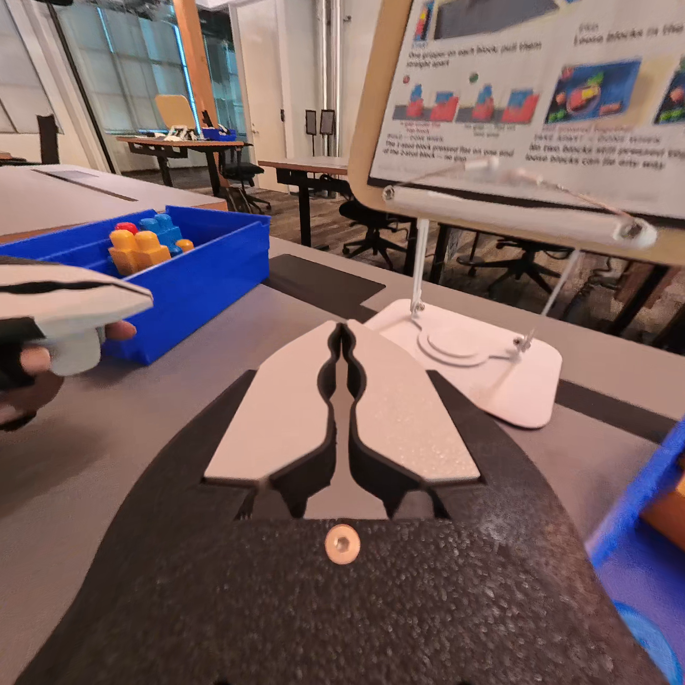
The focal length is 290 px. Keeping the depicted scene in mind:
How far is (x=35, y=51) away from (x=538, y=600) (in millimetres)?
8013

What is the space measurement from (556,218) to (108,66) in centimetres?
761.8

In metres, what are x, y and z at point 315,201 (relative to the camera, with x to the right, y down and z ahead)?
(-0.451, -2.339, 4.751)

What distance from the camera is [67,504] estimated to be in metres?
0.201

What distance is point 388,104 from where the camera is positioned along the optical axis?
0.285 metres

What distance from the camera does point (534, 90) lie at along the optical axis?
0.727 ft

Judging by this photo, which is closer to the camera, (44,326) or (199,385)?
(44,326)

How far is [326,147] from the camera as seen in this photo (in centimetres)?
475.7

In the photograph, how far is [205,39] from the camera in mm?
4784

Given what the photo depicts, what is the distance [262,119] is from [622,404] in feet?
20.170

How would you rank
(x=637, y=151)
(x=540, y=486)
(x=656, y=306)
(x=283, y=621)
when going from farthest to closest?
1. (x=656, y=306)
2. (x=637, y=151)
3. (x=540, y=486)
4. (x=283, y=621)

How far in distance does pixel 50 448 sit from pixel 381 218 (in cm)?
223.4

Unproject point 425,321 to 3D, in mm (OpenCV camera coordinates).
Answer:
(113, -28, 395)

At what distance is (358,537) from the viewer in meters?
0.051

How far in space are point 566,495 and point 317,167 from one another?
2.011m

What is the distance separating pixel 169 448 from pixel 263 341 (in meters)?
0.300

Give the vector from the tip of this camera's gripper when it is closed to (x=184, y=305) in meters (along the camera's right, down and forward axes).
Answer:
(-0.188, -0.036, 0.198)

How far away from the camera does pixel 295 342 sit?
11.0cm

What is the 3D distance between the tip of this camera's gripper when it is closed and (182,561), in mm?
110

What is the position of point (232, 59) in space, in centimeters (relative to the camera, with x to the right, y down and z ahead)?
(-187.0, -483.2, 489.9)

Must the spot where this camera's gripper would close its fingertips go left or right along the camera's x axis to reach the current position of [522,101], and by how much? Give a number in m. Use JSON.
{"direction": "right", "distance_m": 0.142}

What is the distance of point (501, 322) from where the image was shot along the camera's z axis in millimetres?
414

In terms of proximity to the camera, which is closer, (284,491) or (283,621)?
(283,621)

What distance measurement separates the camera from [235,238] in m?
0.395

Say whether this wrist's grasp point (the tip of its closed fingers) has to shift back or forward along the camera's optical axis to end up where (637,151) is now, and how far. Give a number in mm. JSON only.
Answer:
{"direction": "forward", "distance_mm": 50}

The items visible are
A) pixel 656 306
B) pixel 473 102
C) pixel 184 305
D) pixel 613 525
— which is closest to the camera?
pixel 613 525
